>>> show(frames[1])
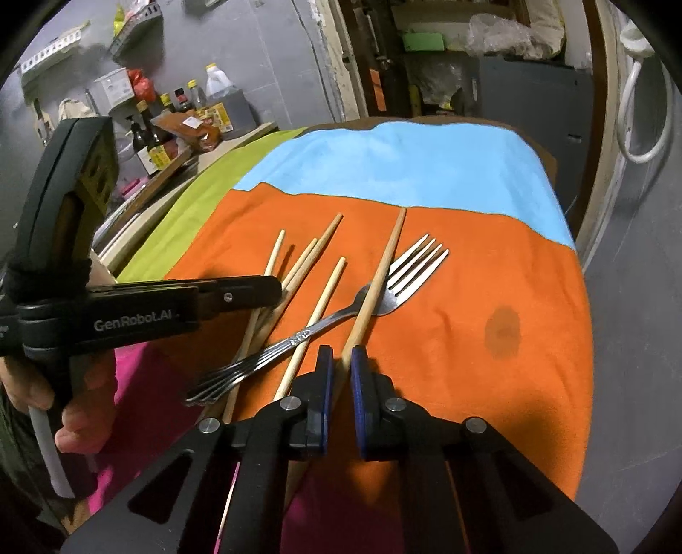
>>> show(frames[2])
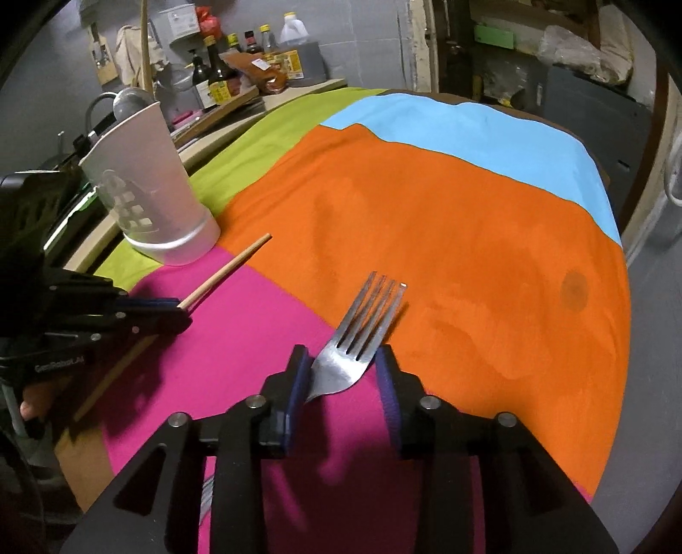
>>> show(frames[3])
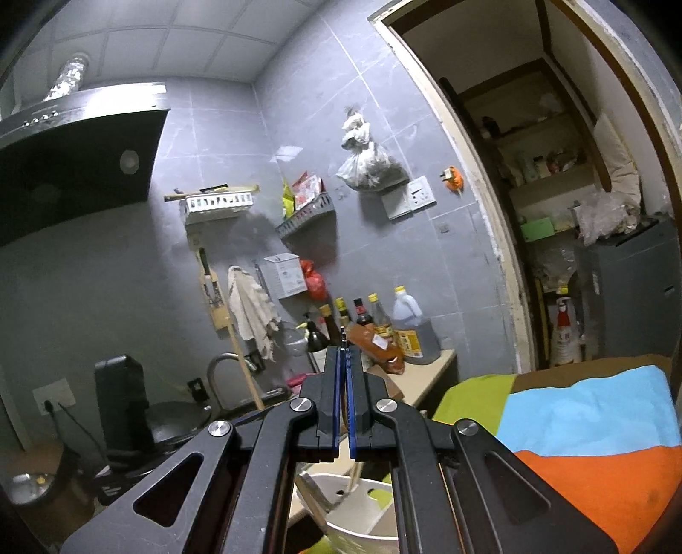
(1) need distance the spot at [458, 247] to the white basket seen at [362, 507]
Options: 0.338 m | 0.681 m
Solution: 0.681 m
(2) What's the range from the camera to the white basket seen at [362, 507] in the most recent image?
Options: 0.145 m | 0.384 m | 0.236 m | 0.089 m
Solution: 0.236 m
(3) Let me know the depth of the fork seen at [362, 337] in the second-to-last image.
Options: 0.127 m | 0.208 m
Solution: 0.127 m
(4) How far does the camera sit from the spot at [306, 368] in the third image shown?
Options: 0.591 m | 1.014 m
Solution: 1.014 m
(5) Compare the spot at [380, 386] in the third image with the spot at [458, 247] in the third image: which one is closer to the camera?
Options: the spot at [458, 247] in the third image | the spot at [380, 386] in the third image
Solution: the spot at [380, 386] in the third image
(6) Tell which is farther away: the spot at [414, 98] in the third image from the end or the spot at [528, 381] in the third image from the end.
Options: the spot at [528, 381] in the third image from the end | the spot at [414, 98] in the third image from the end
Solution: the spot at [414, 98] in the third image from the end
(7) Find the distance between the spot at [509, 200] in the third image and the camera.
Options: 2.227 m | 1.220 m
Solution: 1.220 m
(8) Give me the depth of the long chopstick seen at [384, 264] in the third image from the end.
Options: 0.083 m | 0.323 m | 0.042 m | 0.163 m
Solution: 0.163 m
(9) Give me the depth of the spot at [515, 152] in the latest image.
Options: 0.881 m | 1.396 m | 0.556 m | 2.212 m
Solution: 1.396 m
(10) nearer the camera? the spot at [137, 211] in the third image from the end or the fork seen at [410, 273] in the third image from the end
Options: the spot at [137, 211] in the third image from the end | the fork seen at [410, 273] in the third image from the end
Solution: the fork seen at [410, 273] in the third image from the end
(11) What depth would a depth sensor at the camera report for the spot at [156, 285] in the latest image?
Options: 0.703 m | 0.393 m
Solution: 0.703 m
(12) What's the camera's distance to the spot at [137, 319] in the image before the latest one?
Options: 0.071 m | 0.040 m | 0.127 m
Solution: 0.127 m
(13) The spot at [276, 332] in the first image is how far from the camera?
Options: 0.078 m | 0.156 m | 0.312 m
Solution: 0.156 m
